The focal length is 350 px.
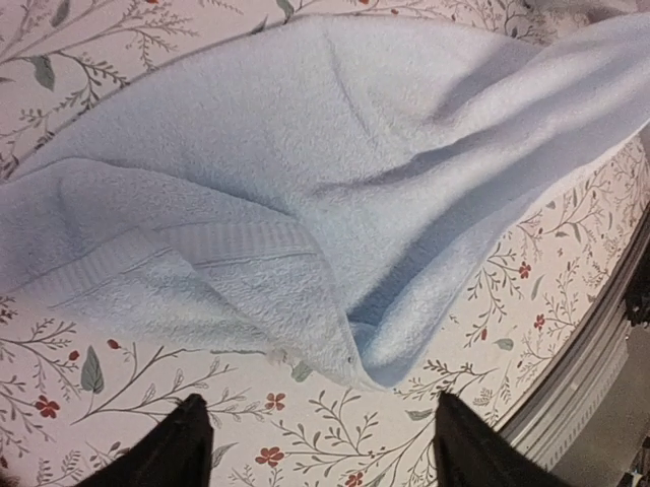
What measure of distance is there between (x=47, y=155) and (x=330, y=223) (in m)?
0.200

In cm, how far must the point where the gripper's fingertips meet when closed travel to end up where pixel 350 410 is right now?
16.0

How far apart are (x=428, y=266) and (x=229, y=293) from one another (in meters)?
0.152

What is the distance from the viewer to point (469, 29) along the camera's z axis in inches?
11.36

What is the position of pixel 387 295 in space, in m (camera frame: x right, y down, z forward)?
(0.047, 0.041, 0.245)

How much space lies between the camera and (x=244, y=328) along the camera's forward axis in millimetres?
212

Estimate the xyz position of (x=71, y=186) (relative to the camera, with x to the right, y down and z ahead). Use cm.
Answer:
(-15.9, -3.3, 17.9)

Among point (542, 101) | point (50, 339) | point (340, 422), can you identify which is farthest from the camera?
point (542, 101)

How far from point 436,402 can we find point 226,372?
17.3cm

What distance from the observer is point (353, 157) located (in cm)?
24.1

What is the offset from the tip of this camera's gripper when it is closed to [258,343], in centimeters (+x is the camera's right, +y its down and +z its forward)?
(-4.1, 1.6, 12.1)

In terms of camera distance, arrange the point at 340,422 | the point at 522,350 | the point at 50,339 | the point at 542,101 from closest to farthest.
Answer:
the point at 50,339 → the point at 340,422 → the point at 542,101 → the point at 522,350

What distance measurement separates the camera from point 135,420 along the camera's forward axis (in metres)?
0.186

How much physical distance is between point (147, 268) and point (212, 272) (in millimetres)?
55

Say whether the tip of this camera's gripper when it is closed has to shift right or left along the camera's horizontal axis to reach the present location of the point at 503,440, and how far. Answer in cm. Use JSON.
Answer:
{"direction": "right", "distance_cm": 4.2}

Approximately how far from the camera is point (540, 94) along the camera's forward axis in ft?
0.857

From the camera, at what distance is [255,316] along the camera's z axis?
17.1cm

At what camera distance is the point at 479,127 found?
0.277 m

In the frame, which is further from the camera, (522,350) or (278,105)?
(522,350)

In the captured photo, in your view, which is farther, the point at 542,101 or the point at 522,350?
the point at 522,350

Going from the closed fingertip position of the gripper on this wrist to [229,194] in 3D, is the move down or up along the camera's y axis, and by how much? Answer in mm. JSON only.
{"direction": "up", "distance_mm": 80}

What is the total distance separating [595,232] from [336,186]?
35.9cm

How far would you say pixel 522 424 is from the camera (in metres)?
0.297

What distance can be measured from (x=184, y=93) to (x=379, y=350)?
0.219 m

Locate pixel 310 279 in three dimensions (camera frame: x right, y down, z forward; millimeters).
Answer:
(-6, 21, 180)

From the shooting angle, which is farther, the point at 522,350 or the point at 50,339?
the point at 522,350

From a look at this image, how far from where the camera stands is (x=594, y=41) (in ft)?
0.777
